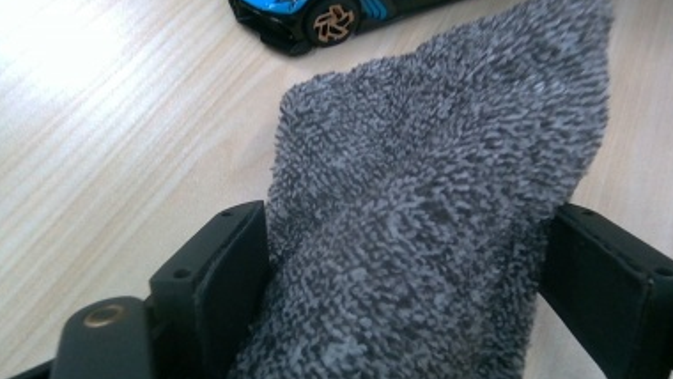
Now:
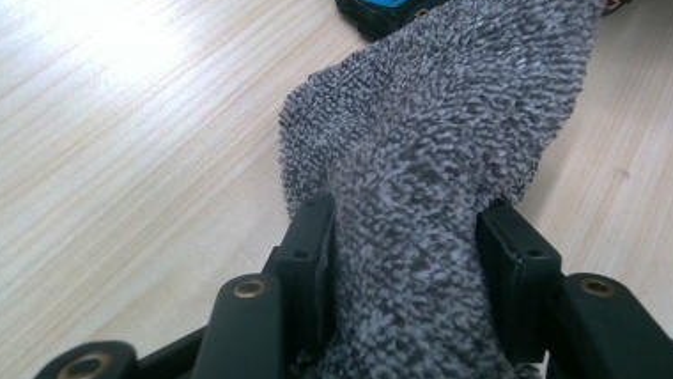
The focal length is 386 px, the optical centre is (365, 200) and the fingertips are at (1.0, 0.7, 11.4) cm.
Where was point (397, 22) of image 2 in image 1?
[300, 29]
